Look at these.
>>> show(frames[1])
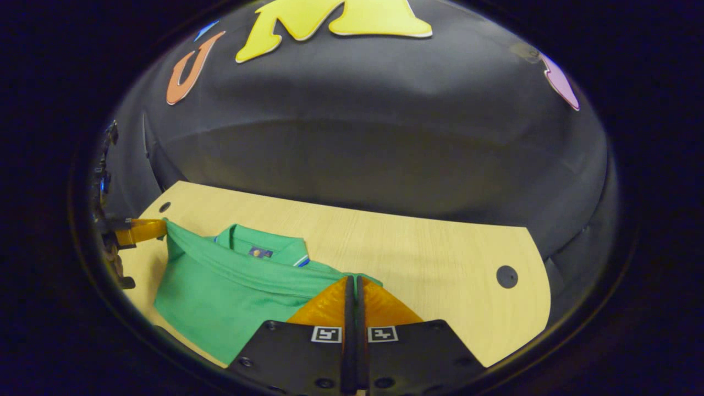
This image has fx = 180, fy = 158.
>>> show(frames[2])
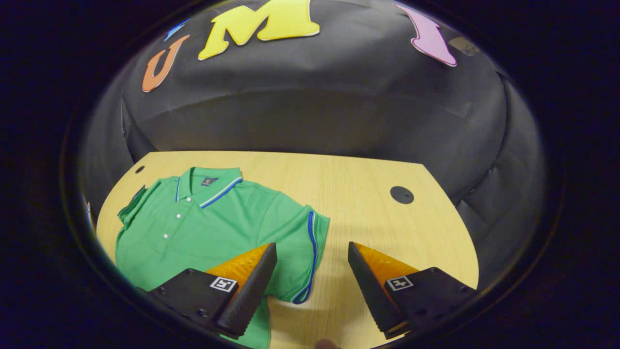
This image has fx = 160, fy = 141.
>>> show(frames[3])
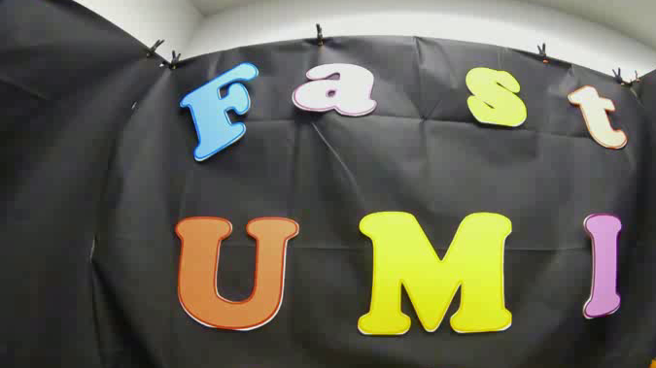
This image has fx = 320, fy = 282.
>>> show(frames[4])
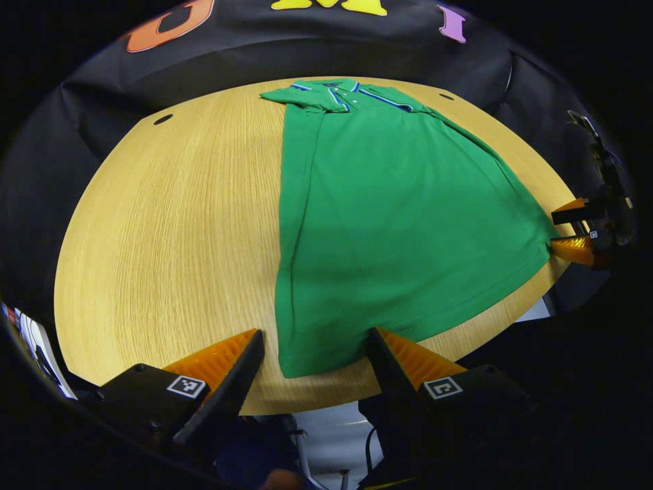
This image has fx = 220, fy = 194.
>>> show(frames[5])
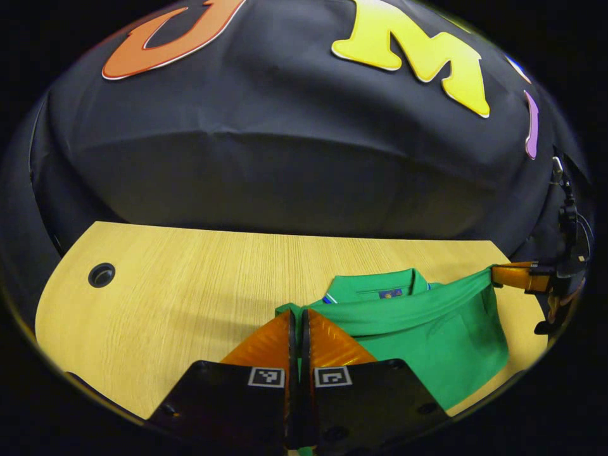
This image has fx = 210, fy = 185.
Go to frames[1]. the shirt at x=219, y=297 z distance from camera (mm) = 159
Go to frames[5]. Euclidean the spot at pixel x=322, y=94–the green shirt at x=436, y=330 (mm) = 376
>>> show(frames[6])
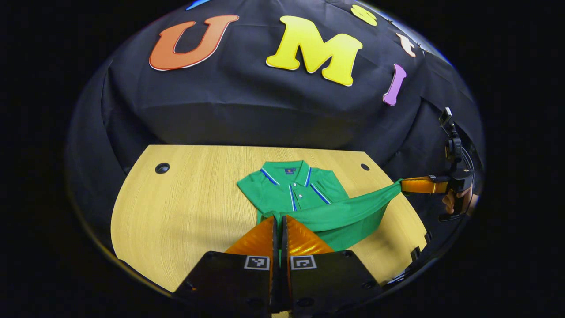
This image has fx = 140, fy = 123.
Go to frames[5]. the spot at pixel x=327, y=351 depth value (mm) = 87
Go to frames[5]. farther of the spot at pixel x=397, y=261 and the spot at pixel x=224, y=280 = spot at pixel x=397, y=261
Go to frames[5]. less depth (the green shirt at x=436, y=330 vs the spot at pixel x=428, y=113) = green shirt at x=436, y=330
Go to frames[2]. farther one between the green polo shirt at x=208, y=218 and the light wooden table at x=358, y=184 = light wooden table
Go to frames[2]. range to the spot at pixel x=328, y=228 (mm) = 214
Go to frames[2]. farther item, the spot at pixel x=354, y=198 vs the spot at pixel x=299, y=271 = spot at pixel x=354, y=198
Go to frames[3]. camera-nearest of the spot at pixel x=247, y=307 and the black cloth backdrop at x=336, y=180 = spot at pixel x=247, y=307
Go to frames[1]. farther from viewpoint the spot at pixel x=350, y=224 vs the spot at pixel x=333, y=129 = spot at pixel x=350, y=224
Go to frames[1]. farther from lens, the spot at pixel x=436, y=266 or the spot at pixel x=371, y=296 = spot at pixel x=436, y=266
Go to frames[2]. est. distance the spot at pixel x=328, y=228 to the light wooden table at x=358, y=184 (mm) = 132
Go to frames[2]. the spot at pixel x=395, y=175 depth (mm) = 329
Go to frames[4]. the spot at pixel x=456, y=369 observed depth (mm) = 78
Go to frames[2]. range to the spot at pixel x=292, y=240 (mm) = 197
